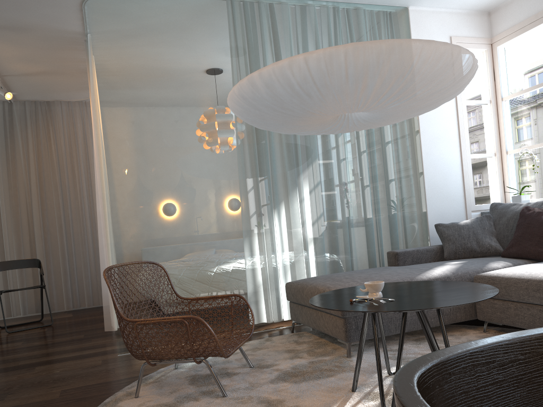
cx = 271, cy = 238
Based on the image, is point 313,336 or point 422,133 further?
point 422,133

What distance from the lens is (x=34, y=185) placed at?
19.6 ft

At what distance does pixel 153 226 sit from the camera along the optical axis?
11.8 feet

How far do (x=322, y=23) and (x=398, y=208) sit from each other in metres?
1.77

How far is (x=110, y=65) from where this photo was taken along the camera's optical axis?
353 centimetres

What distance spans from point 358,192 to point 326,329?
5.08 ft

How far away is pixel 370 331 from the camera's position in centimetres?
290

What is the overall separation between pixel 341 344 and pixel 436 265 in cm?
101

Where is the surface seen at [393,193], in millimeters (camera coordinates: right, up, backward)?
(1123, 419, -4309)

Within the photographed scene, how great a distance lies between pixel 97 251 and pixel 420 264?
4279 mm

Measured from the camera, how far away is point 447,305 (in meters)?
1.80

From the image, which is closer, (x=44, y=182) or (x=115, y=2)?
(x=115, y=2)

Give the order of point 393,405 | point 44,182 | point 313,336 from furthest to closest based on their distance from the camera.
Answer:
point 44,182
point 313,336
point 393,405

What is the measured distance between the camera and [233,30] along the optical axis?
3.84m

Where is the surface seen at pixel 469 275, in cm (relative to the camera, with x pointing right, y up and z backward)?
(134, -25, -317)

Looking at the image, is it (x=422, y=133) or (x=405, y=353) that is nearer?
(x=405, y=353)

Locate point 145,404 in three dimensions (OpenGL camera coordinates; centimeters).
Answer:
(-64, -84, -237)

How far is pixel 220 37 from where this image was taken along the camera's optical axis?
3803mm

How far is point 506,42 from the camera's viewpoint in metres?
4.53

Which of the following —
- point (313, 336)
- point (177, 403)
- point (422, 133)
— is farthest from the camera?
point (422, 133)

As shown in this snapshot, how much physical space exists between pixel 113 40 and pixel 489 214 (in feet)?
11.0

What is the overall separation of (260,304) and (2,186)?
402cm

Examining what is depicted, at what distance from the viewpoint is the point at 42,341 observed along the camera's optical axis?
4380mm
